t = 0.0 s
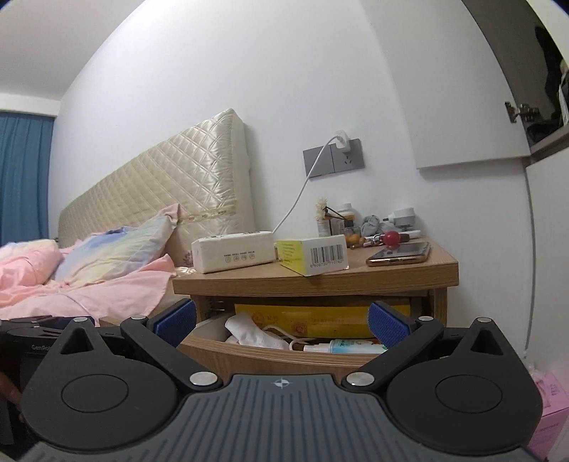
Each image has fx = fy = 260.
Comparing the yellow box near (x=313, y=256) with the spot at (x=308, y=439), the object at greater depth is the yellow box near (x=313, y=256).
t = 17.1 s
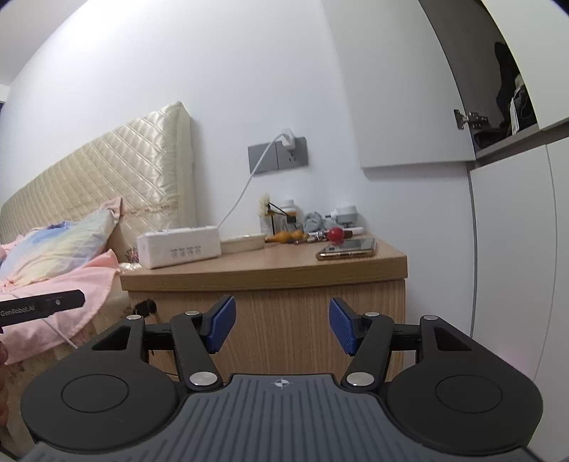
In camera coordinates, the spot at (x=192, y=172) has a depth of 77.8 cm.
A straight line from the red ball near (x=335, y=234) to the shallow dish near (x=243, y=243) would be 18.1 cm long.
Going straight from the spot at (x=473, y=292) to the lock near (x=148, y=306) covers 81.9 cm.
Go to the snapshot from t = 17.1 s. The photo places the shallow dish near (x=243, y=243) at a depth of 52.4 cm.
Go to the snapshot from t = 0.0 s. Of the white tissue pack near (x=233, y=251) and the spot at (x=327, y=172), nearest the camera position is the white tissue pack near (x=233, y=251).
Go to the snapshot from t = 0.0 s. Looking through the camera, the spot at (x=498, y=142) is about 47.7 cm away.
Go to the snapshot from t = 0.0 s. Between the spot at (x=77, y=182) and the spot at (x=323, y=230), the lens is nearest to the spot at (x=323, y=230).
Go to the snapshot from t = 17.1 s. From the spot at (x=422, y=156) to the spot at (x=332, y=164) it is 25.3 cm.
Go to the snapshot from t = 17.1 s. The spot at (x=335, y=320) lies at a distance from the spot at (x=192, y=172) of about 76.8 cm.
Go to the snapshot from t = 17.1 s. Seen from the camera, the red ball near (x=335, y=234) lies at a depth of 51.5 cm.
